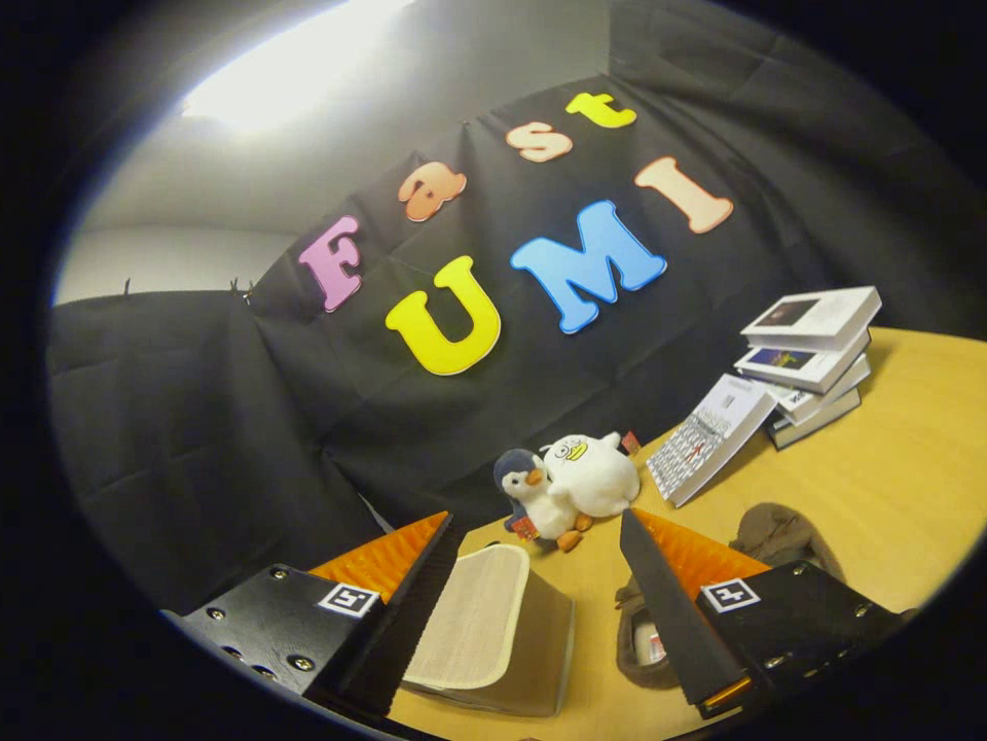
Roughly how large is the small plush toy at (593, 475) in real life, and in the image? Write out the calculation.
True span ≈ 15.7 cm
Endpoints: (551, 482), (636, 468)
Span in pixels = sqrt((636 - 551)^2 + (482 - 468)^2) = 86 px
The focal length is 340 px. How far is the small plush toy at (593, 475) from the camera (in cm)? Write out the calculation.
Depth = focal length * true span / span in pixels = 340 * 15.7 / 86 = 62.1 cm
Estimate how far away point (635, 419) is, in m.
0.90
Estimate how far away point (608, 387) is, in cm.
90.6
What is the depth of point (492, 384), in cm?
95.0
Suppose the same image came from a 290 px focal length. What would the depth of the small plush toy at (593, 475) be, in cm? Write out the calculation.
Depth = focal length * true span / span in pixels = 290 * 15.7 / 86 = 52.9 cm
